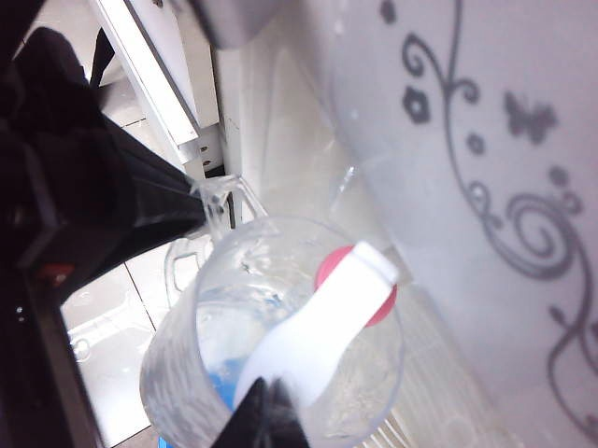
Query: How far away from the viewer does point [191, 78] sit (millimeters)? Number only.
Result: 325
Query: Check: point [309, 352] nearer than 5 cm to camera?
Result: No
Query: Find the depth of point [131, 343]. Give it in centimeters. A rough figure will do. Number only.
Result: 98
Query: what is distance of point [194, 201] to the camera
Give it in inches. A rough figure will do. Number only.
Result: 6
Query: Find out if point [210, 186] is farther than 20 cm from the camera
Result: No
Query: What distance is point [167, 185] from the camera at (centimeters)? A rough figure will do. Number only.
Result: 15
